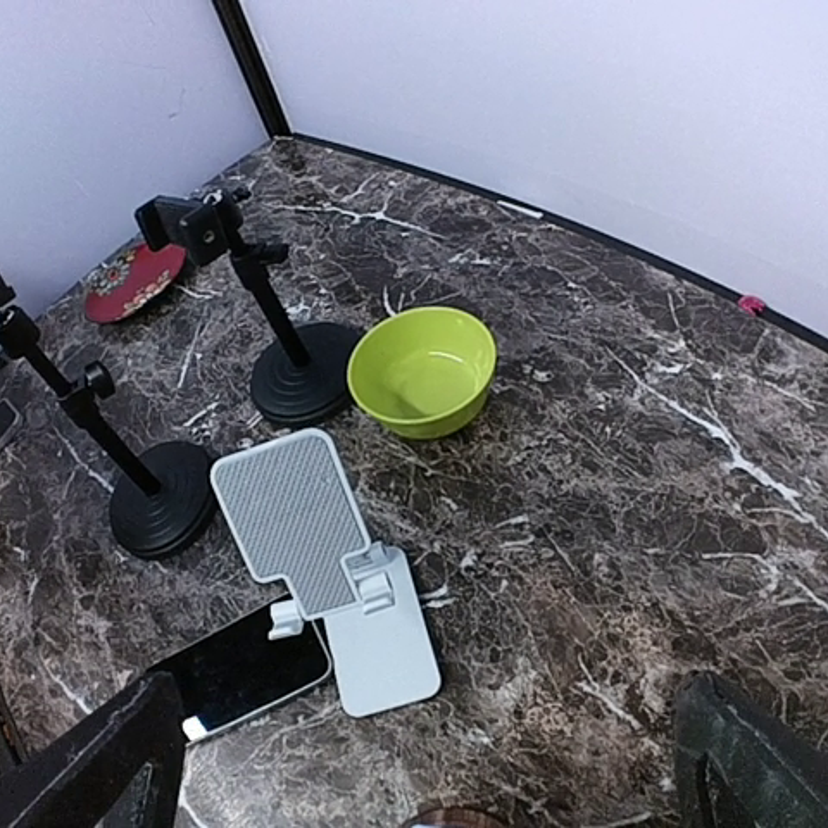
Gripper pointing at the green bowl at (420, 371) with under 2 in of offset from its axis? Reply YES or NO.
NO.
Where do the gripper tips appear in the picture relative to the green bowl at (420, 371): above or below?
Below.
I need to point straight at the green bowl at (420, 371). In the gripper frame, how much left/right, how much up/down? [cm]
Left by 0.6 cm, then down by 8.9 cm.
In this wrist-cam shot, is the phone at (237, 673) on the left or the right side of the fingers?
Left.
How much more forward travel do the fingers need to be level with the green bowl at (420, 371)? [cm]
39.2 cm.
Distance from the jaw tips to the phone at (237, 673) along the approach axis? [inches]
7.6 in.
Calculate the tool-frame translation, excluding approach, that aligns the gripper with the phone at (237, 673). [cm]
Left by 13.0 cm, then down by 23.1 cm.
